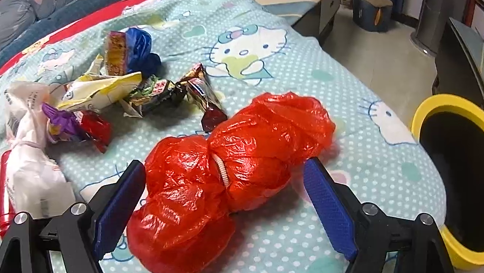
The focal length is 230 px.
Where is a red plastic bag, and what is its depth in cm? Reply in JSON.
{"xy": [184, 227], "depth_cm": 8.3}
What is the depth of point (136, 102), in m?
0.177
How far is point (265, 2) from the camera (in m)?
0.758
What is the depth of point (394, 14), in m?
1.394
